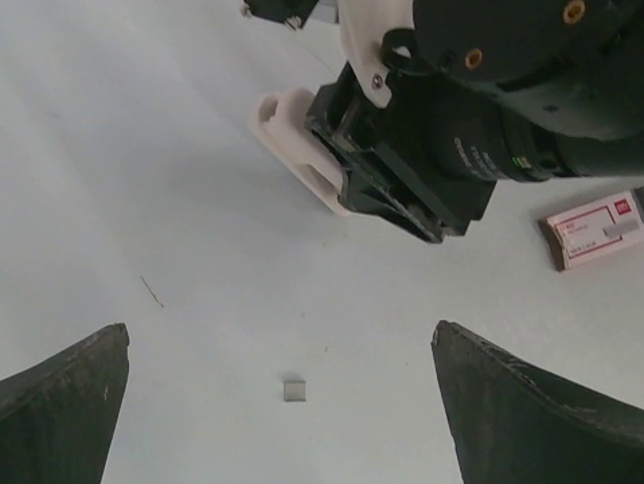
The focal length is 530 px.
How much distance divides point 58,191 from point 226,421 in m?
0.193

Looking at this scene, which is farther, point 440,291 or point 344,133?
point 440,291

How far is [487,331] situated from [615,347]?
3.66 inches

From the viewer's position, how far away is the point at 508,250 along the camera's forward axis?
1.256ft

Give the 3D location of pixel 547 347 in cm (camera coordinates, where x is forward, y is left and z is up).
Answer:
(37.2, -15.6, -7.4)

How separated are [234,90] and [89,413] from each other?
307 millimetres

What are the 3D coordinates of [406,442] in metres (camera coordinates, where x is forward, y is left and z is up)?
(0.345, -0.056, -0.133)

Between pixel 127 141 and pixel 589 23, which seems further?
pixel 127 141

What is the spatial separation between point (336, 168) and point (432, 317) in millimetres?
129

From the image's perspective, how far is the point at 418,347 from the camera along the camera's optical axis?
1.180ft

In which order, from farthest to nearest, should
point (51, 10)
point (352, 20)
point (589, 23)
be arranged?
point (51, 10) → point (352, 20) → point (589, 23)

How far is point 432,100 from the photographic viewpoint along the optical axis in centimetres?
21.6

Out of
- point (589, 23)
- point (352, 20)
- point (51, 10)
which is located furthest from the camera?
point (51, 10)

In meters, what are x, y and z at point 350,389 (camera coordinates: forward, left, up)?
(0.348, -0.019, -0.098)

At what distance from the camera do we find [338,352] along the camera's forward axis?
352mm

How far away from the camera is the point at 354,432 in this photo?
1.122ft

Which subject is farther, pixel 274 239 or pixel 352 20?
pixel 274 239

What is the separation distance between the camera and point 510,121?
192 mm

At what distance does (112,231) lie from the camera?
0.349 metres

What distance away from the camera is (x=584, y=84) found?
0.124 metres

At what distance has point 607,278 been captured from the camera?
0.387 m

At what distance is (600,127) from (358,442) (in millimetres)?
259

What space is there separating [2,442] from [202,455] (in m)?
0.271
